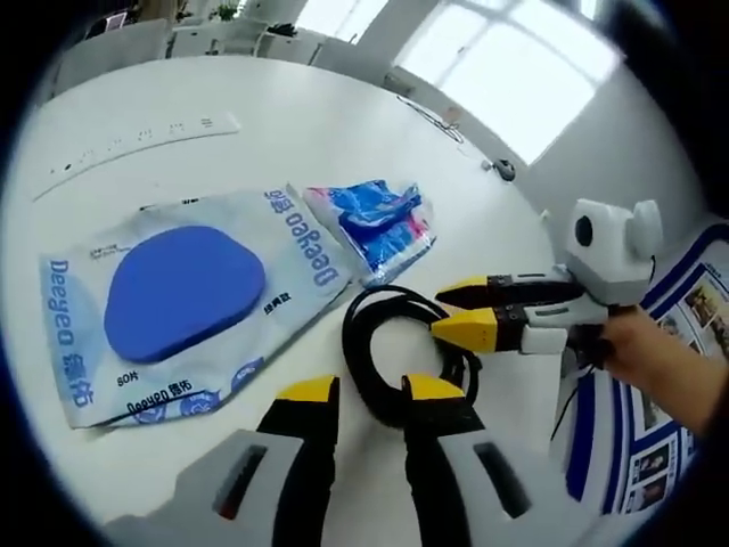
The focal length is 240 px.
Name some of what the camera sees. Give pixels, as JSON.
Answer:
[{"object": "coiled black cable", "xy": [393, 348]}, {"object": "white desk", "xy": [171, 148]}]

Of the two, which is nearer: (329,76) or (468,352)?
(468,352)

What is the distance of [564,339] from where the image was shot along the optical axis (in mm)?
113

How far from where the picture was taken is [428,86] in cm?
173.4

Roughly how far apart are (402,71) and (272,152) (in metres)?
2.482

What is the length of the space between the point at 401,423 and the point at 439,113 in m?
2.365

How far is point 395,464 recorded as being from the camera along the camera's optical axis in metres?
0.119

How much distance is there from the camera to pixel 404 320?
0.193 metres

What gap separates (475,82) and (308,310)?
238.5 centimetres

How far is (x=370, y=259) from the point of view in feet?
0.672

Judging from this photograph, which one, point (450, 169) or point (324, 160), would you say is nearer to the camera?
point (324, 160)

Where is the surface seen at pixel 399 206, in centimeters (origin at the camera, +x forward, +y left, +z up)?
(23.6, -2.8, 6.5)

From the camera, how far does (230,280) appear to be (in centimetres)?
12.4

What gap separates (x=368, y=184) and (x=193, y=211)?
0.645ft

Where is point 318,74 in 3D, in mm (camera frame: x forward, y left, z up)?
(606, 181, 675)

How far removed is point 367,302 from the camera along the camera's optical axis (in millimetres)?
184

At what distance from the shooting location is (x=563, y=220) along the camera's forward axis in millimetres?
1520

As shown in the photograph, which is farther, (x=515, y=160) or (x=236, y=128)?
(x=515, y=160)
